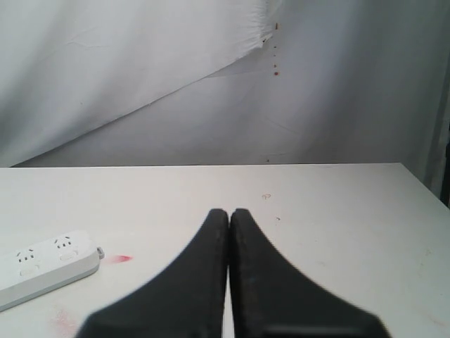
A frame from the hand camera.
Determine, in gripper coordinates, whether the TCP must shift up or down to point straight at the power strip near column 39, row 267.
You'd move down.

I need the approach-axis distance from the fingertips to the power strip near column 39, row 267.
23.2cm from the fingertips.

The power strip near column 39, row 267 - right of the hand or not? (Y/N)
N

